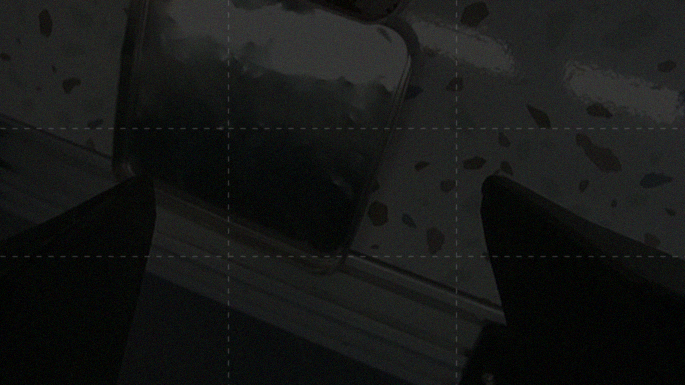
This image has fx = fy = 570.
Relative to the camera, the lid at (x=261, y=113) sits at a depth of 0.38m.
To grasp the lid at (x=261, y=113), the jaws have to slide left.
